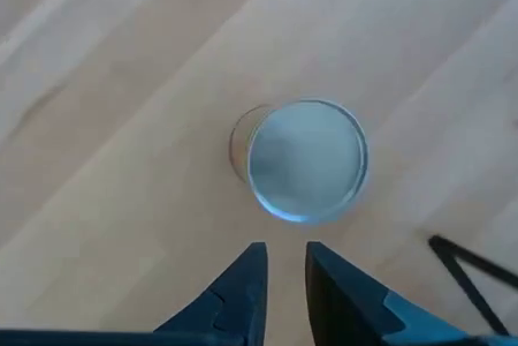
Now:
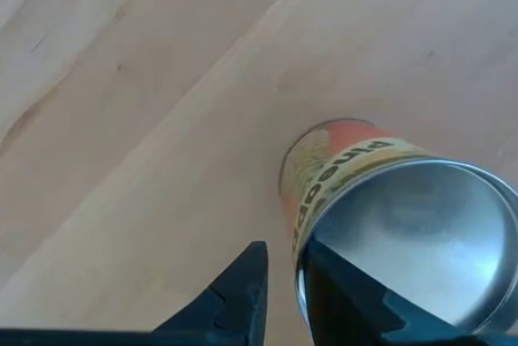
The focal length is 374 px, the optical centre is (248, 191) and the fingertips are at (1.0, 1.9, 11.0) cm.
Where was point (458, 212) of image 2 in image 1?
[336, 157]
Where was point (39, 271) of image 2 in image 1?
[40, 225]
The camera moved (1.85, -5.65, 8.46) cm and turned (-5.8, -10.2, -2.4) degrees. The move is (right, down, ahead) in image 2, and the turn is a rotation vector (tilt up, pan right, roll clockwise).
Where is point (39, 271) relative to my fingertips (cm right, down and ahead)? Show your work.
Match in image 1: (40, 225)
Lens distortion: small
Corrected for the turn = (40, 225) rotated by (5.8, 10.2, 2.4) degrees = (120, 179)
Parallax in y = 179 - 271 = -92 px
Pixels from centre = 179 - 191 = -12 px
Depth = (focal length * move down - pixels from centre * move ahead) / parallax = (374 * (-5.65) - (-12) * 8.46) / (-92) = (-2113.1 - (-101.52)) / (-92) = -2011.58 / (-92) = 21.9 cm
Right of the camera = (x - centre x) * depth / focal length = (39 - 248) * 21.9 / 374 = -12.2 cm
Down from the camera = (y - centre y) * depth / focal length = (271 - 191) * 21.9 / 374 = 4.7 cm
From the fingertips = (right, down, depth) - fingertips = (-12.2, 4.7, 21.9) - (1.0, 1.9, 11.0) = (-13.2, 2.8, 10.9) cm
Between the fingers? no
